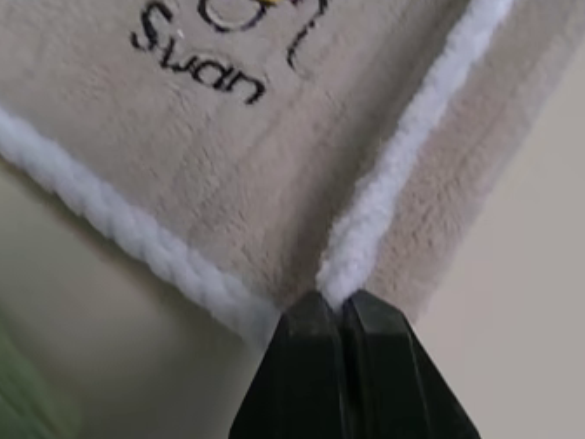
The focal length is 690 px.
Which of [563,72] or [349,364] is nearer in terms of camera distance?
[349,364]

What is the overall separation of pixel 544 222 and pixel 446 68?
0.052 meters

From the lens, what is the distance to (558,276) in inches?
7.62

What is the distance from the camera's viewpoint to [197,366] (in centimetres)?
17.1

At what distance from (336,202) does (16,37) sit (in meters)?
0.097

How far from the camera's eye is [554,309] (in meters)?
0.191

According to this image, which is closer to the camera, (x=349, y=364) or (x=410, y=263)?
(x=349, y=364)

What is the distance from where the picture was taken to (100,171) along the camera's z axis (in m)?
0.171

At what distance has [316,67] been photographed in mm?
191

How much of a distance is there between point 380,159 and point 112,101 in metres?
0.071

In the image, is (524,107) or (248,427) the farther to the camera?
(524,107)

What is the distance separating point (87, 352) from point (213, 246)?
41mm

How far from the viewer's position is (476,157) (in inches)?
7.76

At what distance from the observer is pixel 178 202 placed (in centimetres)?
17.1

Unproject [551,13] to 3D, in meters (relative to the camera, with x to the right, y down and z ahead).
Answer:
(0.079, -0.063, 0.213)

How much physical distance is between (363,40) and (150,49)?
59 millimetres

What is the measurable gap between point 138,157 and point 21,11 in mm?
56

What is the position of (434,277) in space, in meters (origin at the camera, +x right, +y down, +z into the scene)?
(0.038, 0.016, 0.187)

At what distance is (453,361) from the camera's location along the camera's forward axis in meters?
0.182

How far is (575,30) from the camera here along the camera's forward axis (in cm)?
21.4

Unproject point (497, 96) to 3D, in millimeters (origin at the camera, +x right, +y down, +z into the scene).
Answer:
(59, -35, 202)
